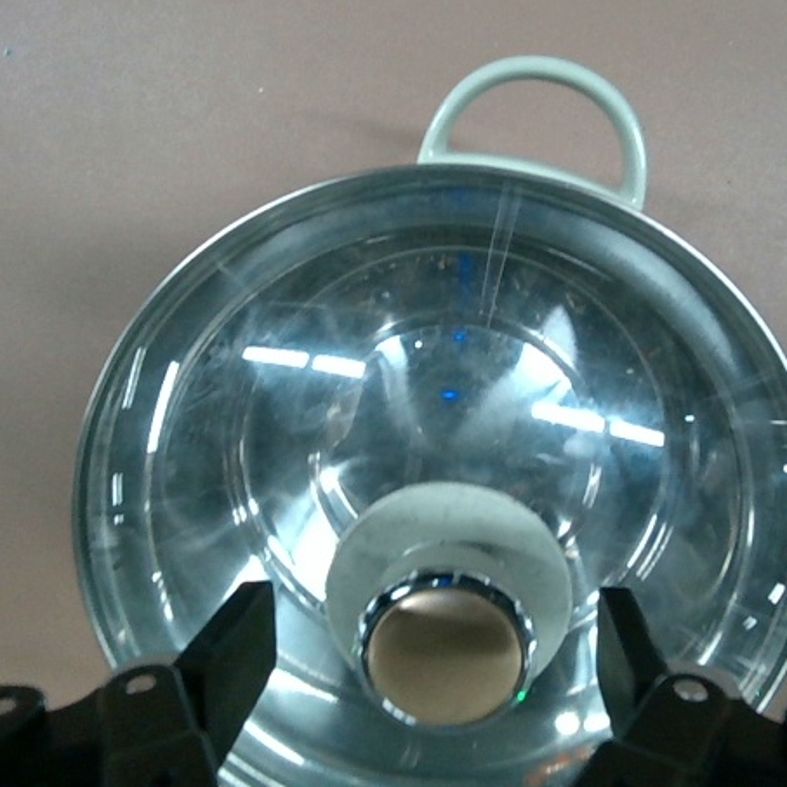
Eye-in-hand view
the lid knob located at (438, 648) how wide
Report lengths in meters. No need to be exact. 0.04
